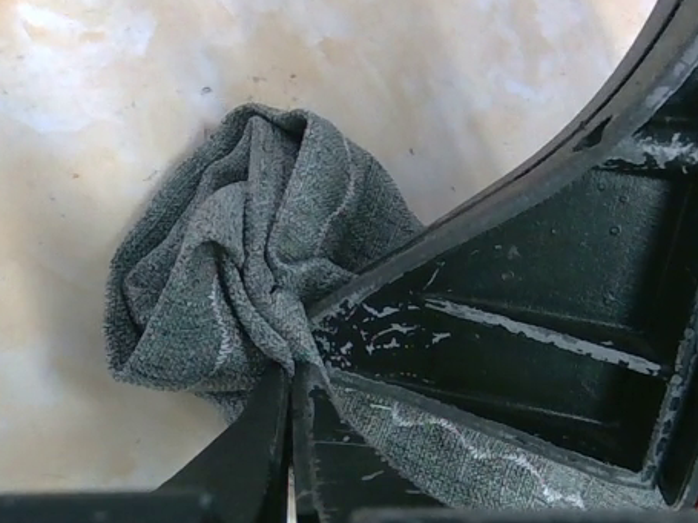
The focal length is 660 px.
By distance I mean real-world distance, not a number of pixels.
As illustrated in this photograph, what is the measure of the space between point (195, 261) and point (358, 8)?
109mm

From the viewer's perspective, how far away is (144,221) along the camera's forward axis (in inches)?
6.28

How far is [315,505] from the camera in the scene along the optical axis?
0.072 metres

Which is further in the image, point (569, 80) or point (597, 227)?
point (569, 80)

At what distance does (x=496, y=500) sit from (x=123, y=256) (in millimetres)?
100

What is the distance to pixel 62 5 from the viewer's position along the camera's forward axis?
0.531 ft

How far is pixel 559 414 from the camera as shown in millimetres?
138

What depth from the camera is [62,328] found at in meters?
0.148

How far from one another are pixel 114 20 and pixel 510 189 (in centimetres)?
10.8

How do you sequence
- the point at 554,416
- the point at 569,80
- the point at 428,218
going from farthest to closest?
the point at 569,80
the point at 428,218
the point at 554,416

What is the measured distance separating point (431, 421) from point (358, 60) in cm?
11.5

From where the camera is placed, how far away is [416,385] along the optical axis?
143 millimetres

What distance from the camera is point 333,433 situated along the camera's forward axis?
100 millimetres

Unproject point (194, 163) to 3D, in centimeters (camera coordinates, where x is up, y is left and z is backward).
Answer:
(2.5, 4.0, -16.8)

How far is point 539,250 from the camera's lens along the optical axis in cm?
13.2

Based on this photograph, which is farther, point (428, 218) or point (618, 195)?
point (428, 218)

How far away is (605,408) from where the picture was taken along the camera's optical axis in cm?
13.5

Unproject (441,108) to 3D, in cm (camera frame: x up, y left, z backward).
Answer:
(4.9, -2.9, -21.8)

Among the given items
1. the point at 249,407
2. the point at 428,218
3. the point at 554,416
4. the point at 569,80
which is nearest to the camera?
the point at 249,407

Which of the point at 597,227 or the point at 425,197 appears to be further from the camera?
the point at 425,197

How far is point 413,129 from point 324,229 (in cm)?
7.2

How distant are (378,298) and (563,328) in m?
0.037

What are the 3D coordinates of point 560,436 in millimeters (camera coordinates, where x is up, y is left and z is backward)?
(-35, -42, -135)
